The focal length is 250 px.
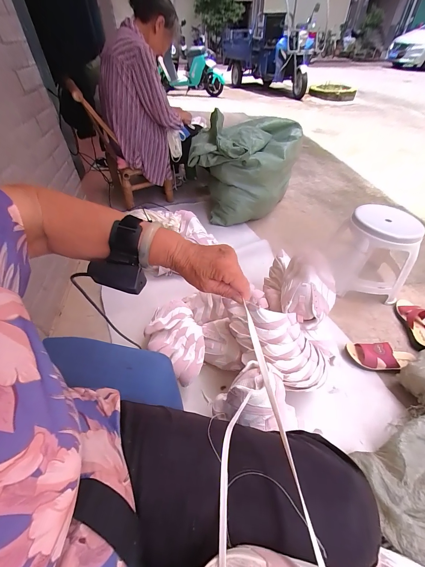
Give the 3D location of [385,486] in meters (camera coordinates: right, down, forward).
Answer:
(0.394, 0.465, 0.576)

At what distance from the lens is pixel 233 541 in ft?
0.754

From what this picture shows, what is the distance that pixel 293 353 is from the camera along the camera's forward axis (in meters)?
0.645

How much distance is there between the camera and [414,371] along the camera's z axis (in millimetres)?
728

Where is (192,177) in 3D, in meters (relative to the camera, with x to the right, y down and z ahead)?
(-0.130, -0.691, 1.646)

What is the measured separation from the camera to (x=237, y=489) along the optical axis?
0.808 feet

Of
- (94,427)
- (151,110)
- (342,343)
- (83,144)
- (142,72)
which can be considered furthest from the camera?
(83,144)

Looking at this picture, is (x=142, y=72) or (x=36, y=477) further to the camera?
(x=142, y=72)

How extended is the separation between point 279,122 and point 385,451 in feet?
4.778

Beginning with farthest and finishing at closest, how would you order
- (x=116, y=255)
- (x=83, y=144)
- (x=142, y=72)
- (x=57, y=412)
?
(x=83, y=144), (x=142, y=72), (x=116, y=255), (x=57, y=412)

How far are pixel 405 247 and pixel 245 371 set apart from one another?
721 mm

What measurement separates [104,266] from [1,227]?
115mm

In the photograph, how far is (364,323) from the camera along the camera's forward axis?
981mm

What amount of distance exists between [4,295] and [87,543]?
0.674ft

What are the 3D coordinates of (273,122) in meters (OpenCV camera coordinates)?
(0.324, -0.857, 1.339)

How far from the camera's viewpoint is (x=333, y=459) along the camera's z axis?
0.277m

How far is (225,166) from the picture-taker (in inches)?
46.84

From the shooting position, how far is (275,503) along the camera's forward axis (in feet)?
0.783

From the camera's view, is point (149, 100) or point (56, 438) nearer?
point (56, 438)

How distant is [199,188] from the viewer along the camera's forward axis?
5.333ft

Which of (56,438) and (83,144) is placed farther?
(83,144)

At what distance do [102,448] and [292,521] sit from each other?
0.633ft

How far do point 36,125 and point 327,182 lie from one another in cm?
174.1
